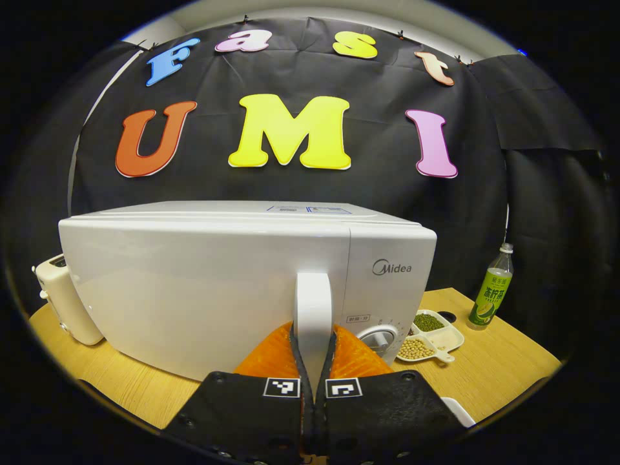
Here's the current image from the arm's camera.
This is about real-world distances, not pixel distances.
Distance between point 243,228 and point 307,189 please
My estimate is 44.4 centimetres.

what depth is point 208,274 at
Estimated at 12.0 centimetres.

How far into the scene is point 227,238, counting from the camera?
Depth: 11.7 centimetres.

Find out if point 489,172 is farther than 90 centimetres from the camera
no

Give the range difference of point 307,189 relative to point 383,370.
47.0 centimetres.

which is nearer, point 243,228 or point 276,186
The closer one is point 243,228.

how far point 276,186 from point 383,370
52.1 centimetres

